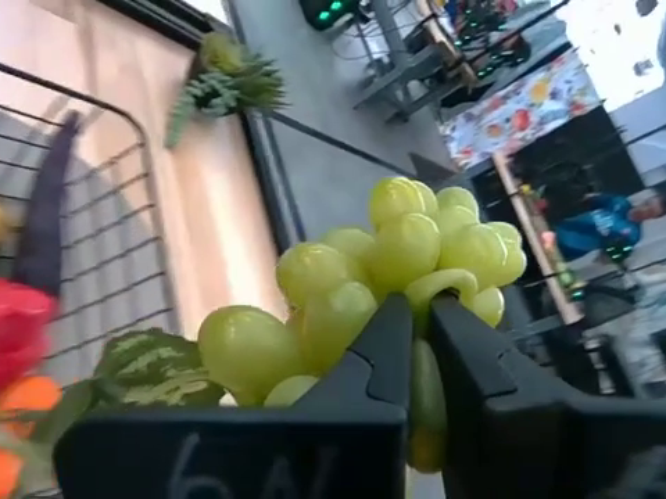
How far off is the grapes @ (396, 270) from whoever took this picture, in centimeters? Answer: 11.1 centimeters
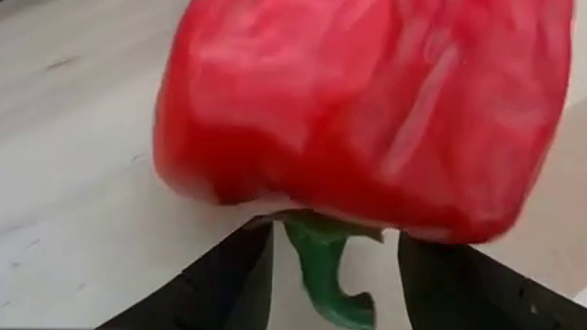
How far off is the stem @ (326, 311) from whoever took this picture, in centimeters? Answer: 12.2 centimeters
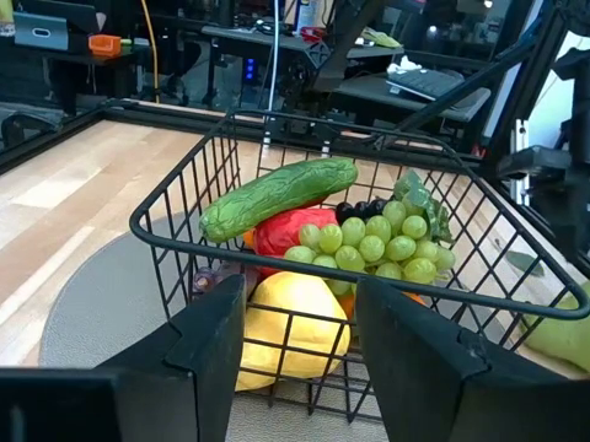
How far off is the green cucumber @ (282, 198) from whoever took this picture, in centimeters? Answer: 33.1 centimeters
